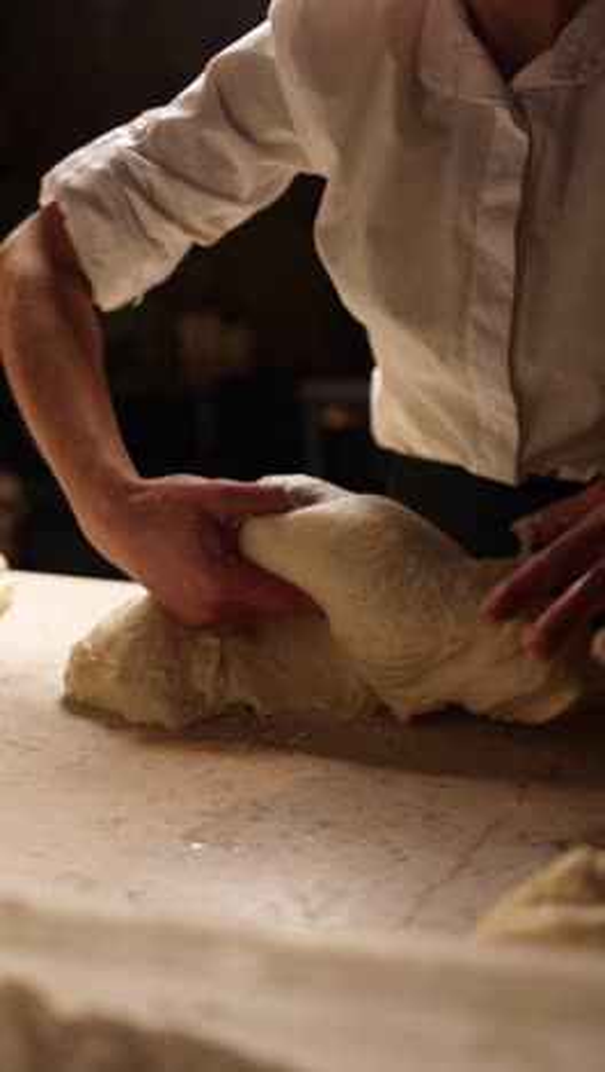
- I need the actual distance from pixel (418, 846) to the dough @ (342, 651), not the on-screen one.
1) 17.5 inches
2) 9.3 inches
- 2) 9.3 inches
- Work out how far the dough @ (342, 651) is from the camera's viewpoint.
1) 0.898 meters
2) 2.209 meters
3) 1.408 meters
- 3) 1.408 meters
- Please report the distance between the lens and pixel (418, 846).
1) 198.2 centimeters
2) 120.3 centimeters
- 2) 120.3 centimeters
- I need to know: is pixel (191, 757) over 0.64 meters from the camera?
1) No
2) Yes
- 2) Yes
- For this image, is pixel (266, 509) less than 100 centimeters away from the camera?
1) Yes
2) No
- 2) No
